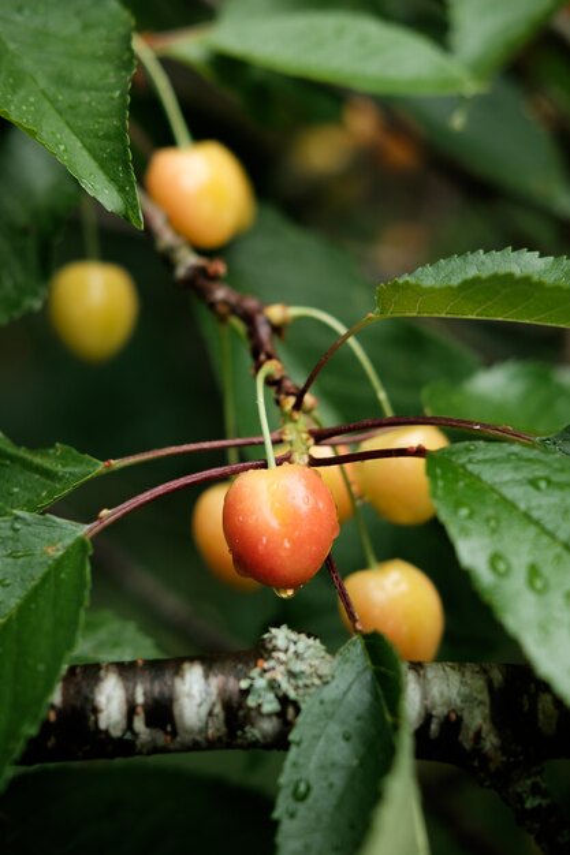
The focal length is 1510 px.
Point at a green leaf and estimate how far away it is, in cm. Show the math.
Location: (341, 51)
Edges: (179, 43), (466, 73)
Apparent size = √((466 - 179)² + (73 - 43)²) = 289 px
Physical size ≈ 6.3 cm
Depth = focal length × physical size / apparent size = 1510 × 6.3 / 289 = 32.9 cm
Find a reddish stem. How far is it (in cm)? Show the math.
Location: (421, 421)
Edges: (312, 429), (533, 437)
Apparent size = √((533 - 312)² + (437 - 429)²) = 221 px
Physical size ≈ 3.7 cm
Depth = focal length × physical size / apparent size = 1510 × 3.7 / 221 = 25.3 cm
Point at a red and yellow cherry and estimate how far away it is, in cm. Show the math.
Location: (279, 525)
Edges: (278, 587), (280, 466)
Apparent size = √((280 - 278)² + (587 - 466)²) = 121 px
Physical size ≈ 1.9 cm
Depth = focal length × physical size / apparent size = 1510 × 1.9 / 121 = 23.7 cm
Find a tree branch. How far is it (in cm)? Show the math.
Location: (218, 292)
Edges: (138, 191), (297, 394)
Apparent size = √((297 - 138)² + (394 - 191)²) = 258 px
Physical size ≈ 5.4 cm
Depth = focal length × physical size / apparent size = 1510 × 5.4 / 258 = 31.6 cm
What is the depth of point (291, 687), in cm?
24.4
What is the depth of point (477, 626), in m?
0.346
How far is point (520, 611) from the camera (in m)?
0.221
